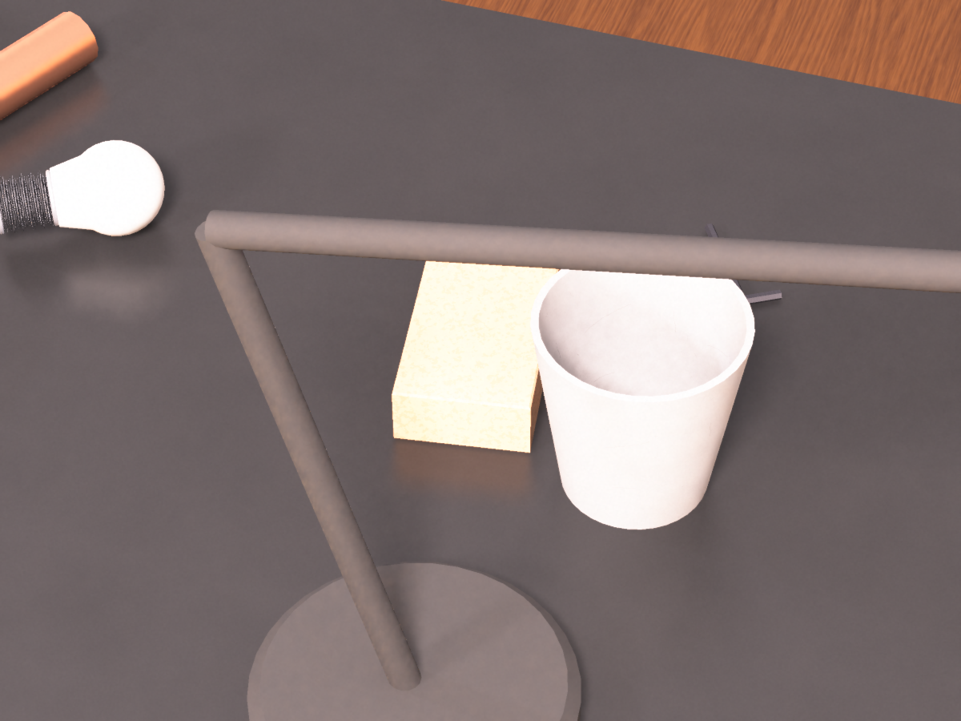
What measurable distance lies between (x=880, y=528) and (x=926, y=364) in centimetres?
9.7

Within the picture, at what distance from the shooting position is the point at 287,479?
3.288ft

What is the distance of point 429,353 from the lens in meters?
1.015

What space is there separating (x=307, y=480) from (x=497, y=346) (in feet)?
0.650

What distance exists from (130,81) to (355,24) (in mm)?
115

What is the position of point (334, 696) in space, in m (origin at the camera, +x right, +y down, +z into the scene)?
(-0.053, 0.122, 0.901)

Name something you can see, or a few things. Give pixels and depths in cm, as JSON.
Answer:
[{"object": "bulb", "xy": [90, 192], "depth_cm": 108.0}, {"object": "box", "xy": [471, 358], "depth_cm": 101.3}]

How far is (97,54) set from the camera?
118.7cm

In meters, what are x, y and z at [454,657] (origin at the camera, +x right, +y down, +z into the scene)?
(-0.010, 0.109, 0.914)

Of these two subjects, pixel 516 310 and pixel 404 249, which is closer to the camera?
pixel 404 249

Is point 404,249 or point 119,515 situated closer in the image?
point 404,249

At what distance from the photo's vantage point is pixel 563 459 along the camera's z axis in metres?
0.973

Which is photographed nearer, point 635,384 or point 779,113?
point 635,384

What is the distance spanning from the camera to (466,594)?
0.935 metres

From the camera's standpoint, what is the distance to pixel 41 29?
1.174m

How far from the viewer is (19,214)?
1.086 metres

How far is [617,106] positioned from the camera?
3.841 feet

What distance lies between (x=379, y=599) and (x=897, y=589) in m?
0.214
